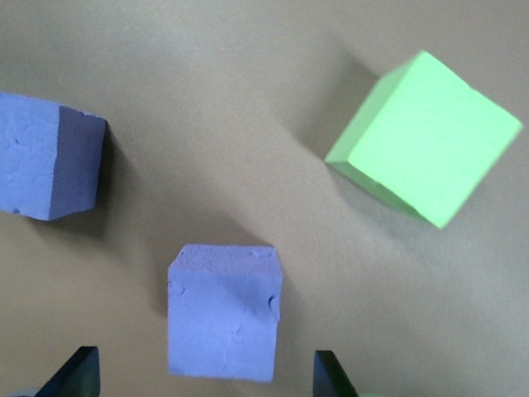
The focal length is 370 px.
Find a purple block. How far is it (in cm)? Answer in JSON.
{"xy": [223, 287], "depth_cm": 18.9}
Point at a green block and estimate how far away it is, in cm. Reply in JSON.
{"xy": [425, 137], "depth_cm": 17.1}
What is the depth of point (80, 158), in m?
0.210
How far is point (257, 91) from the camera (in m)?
0.227
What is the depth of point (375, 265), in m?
0.244
